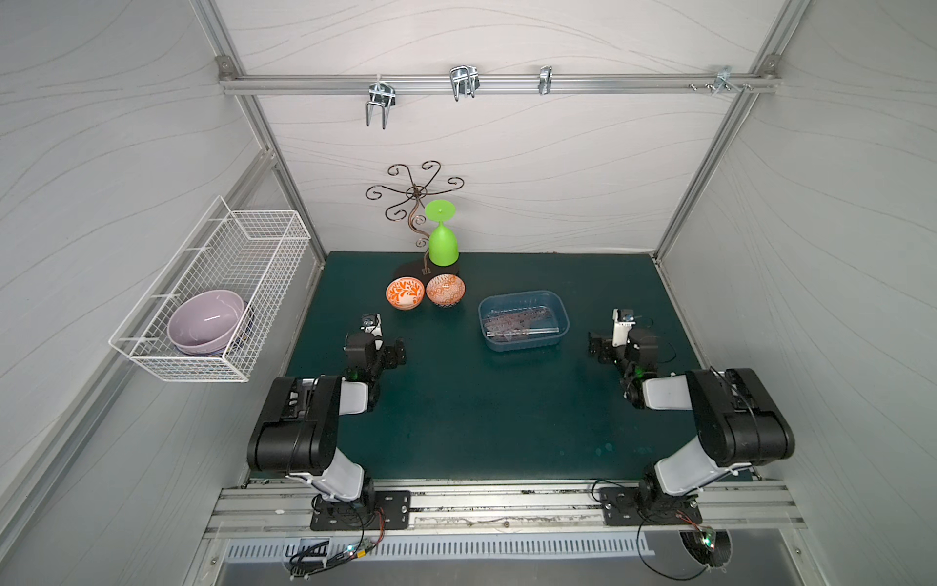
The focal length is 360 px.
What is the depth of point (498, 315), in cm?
106.0
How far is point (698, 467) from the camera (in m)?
0.553
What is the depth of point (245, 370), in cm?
59.3
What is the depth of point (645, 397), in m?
0.700
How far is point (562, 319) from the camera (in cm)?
100.5
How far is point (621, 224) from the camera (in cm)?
118.9
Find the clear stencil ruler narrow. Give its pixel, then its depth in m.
(497, 319), 1.050 m
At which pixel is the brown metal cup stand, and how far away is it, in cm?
(396, 214), 87.3 cm
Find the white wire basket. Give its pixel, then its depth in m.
(241, 266), 0.771 m
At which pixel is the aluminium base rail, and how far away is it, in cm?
(440, 509), 76.4 cm
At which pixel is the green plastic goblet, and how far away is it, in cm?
(443, 251), 95.5 cm
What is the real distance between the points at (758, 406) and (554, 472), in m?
0.458
